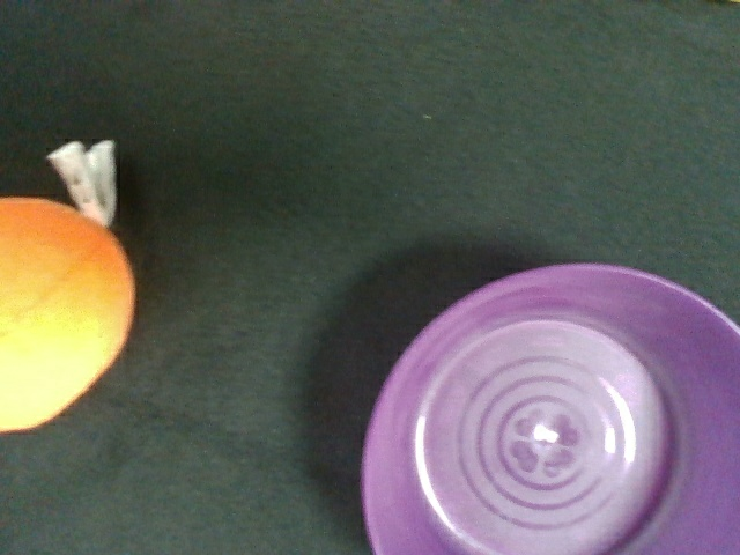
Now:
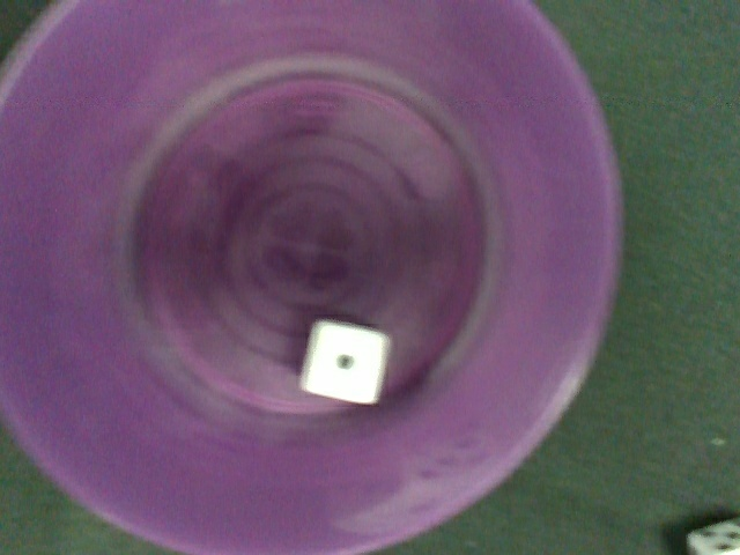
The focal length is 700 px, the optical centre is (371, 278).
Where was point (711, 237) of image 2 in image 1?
out of view
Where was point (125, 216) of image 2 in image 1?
[410, 421]
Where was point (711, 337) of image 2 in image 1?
out of view
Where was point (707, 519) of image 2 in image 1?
out of view
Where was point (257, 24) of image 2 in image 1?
[509, 288]
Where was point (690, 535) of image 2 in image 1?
out of view
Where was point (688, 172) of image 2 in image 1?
out of view
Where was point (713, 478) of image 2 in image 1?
out of view
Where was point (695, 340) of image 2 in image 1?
out of view
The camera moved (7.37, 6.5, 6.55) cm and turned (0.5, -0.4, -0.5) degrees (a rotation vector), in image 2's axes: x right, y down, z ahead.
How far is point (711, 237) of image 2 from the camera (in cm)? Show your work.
Same point in image 1: out of view, so can't triangulate
Depth by eye ≈ 17.0 cm
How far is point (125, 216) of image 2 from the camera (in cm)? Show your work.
Same point in image 1: (410, 421)
Lens distortion: small
With the camera's turn undone = (410, 421) rotated by (-0.5, 0.4, 0.5) degrees = (414, 428)
Parallax in x = 414 − 125 = 289 px
Pixels from centre = 414 − 371 = 43 px
Depth = (focal length × move right − pixels from centre × move ahead) / parallax = (700 × 7.37 − 43 × 6.55) / 289 = (5159 − 281.65) / 289 = 4877.35 / 289 = 16.9 cm
